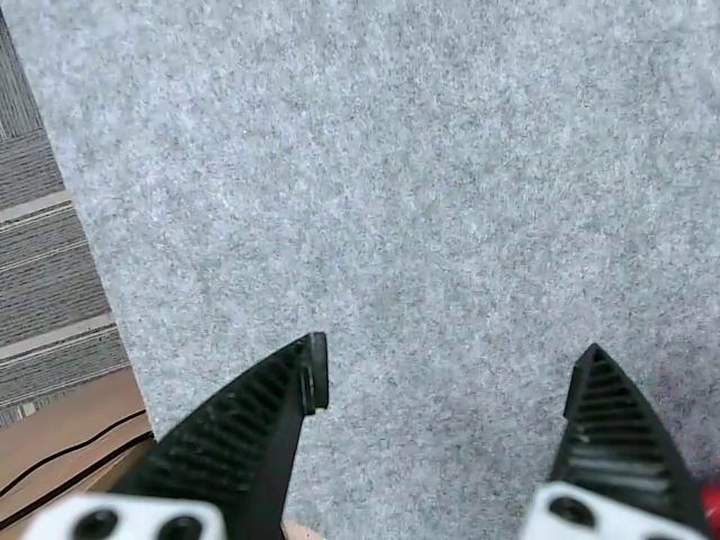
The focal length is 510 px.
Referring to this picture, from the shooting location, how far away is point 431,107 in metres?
0.22

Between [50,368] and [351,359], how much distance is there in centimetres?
100.7

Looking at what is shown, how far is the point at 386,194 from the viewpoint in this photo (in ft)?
0.74

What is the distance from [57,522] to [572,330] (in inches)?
8.18

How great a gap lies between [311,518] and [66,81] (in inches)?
8.77

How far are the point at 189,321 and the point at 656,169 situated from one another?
8.48 inches

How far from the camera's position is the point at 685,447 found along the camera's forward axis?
226 millimetres

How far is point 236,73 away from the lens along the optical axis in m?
0.22

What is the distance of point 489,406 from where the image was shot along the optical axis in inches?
8.96

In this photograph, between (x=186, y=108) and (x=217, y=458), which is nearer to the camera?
(x=217, y=458)

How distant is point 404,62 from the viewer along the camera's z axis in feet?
0.72

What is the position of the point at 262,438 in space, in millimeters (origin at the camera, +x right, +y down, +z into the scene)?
(-16, 32, 95)

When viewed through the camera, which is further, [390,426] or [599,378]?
[390,426]

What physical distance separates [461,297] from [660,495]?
0.15 metres

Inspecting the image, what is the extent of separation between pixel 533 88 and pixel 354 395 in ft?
0.51

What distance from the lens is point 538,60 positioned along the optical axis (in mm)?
219

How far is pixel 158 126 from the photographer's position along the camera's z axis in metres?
0.23

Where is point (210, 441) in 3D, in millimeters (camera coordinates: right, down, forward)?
(-24, 32, 92)

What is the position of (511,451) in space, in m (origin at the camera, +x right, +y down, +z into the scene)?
(0.073, 0.083, 0.228)

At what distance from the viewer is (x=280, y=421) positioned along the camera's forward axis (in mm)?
101

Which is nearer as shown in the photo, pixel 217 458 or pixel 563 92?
pixel 217 458
